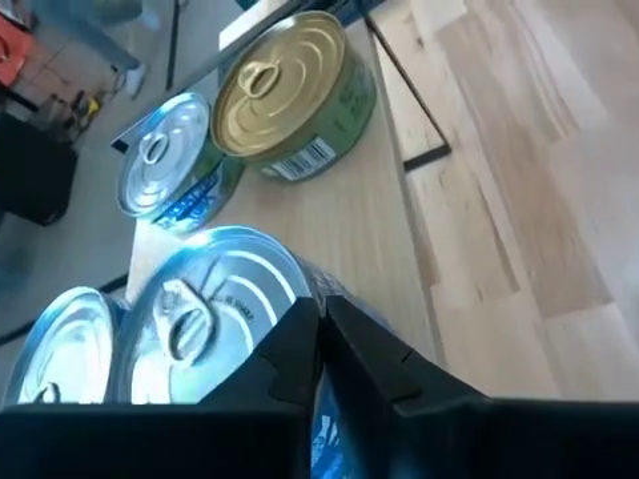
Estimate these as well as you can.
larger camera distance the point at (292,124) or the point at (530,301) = the point at (530,301)
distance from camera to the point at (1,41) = 149 inches
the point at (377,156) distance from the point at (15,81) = 194 inches
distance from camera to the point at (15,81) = 153 inches
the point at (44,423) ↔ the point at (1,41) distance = 202 inches
